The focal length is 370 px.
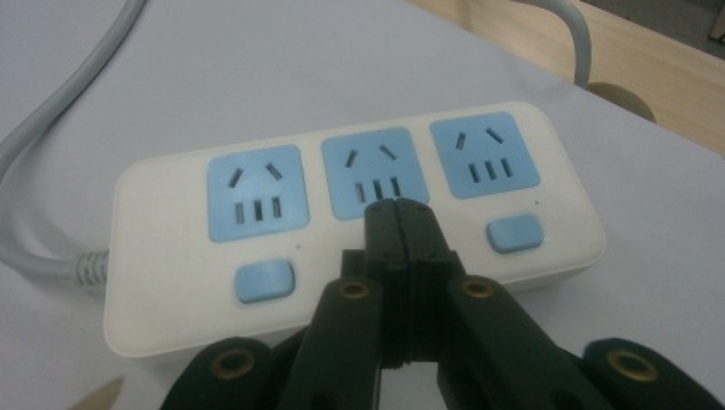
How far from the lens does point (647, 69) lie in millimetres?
227

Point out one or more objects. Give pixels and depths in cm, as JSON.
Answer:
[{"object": "white power strip", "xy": [171, 282], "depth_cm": 11.6}]

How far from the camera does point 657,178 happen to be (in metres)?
0.170

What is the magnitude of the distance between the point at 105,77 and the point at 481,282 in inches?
8.29

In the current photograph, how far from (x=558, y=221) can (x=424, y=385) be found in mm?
74

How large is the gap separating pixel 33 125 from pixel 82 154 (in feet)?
0.095

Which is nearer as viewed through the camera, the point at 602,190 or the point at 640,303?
the point at 640,303

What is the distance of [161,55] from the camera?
19.6 centimetres

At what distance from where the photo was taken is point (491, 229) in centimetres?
12.4

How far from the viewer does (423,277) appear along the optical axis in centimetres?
7.7

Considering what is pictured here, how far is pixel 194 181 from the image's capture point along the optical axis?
0.131 metres

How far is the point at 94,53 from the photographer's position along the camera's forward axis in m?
0.190

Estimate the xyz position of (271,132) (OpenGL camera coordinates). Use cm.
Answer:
(-4.3, 3.4, -17.7)

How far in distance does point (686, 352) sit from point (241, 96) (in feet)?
0.714

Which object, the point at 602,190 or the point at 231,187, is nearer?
the point at 231,187

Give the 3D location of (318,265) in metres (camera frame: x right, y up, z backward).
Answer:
(-0.014, -0.020, -0.120)

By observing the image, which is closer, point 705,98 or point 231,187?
point 231,187

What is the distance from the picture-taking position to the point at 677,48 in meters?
0.235
